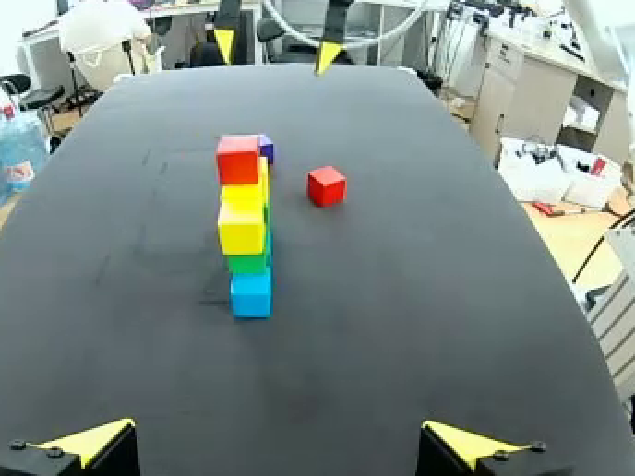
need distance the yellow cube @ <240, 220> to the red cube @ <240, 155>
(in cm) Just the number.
5.2
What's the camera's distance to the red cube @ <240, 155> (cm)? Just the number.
28.0
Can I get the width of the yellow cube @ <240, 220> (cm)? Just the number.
3.3
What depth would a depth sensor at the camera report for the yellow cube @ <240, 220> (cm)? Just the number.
27.3
